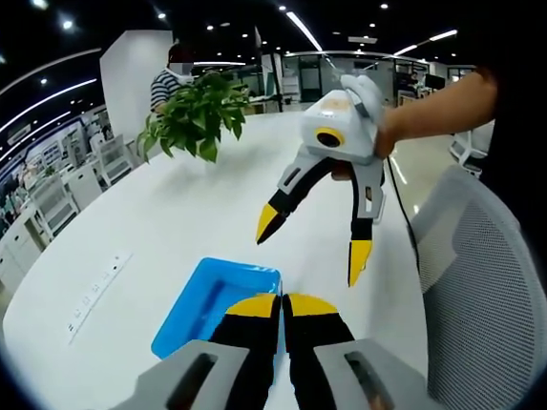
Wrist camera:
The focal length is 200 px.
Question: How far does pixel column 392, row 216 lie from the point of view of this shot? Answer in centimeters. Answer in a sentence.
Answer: The distance from the camera to pixel column 392, row 216 is 38 cm.

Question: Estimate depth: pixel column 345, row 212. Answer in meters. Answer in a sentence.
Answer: From where the picture was taken, pixel column 345, row 212 is about 0.41 m away.

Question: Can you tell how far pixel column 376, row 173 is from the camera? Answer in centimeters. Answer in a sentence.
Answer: Pixel column 376, row 173 sits 19 cm from the camera.

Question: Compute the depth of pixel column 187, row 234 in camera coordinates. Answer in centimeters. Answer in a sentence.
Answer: The camera is separated from pixel column 187, row 234 by 42 cm.

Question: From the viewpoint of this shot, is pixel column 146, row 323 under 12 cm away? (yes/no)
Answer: No.

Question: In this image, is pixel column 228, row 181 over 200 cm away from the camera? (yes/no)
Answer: No.

